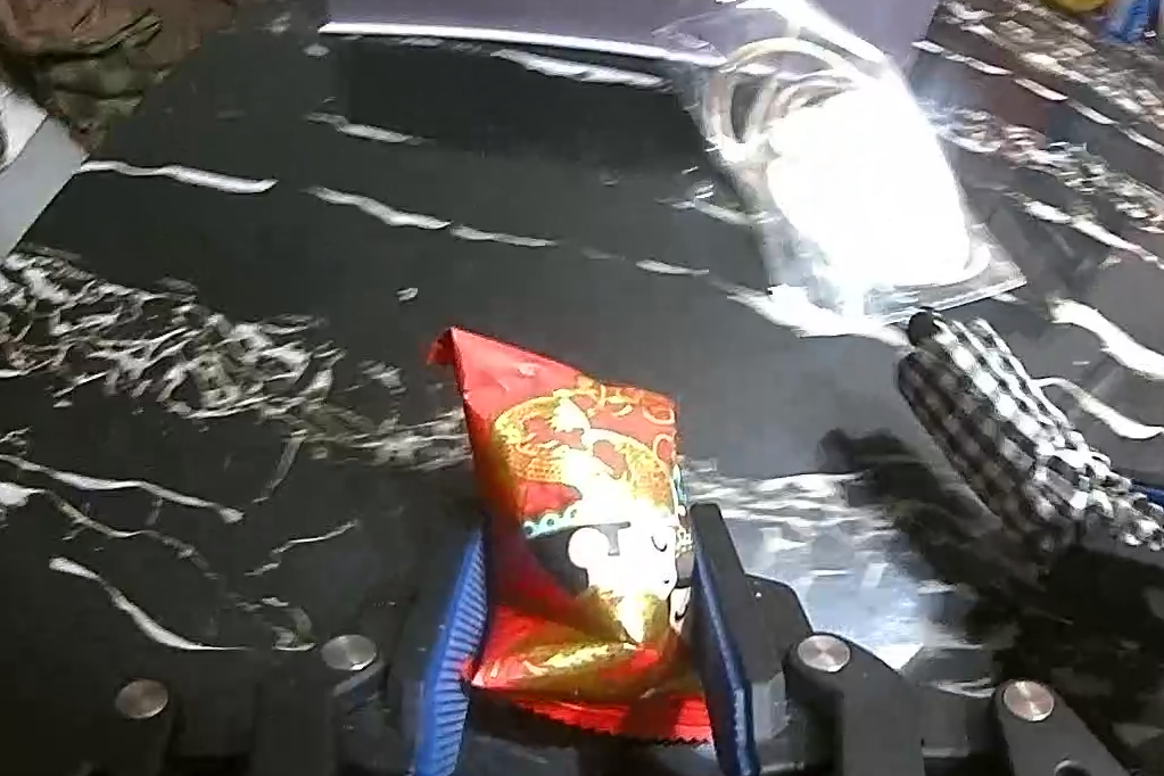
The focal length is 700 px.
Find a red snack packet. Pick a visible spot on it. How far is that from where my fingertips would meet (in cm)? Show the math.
Where the fingertips would meet: pixel (577, 519), depth ≈ 13.1 cm
Red snack packet: pixel (571, 454), depth ≈ 10.2 cm
Ahead = object depth − fingertip depth = 10.2 − 13.1 = -2.9 cm
Right of the fingertips ≈ -0.1 cm
Down from the fingertips ≈ -1.8 cm
Straight-line distance = √(ahead² + right² + down²) = √((-2.9)² + (-0.1)² + (-1.8)²) = 3.4 cm
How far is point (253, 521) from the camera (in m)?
0.13
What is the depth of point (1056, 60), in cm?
28.6
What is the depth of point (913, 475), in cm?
14.8
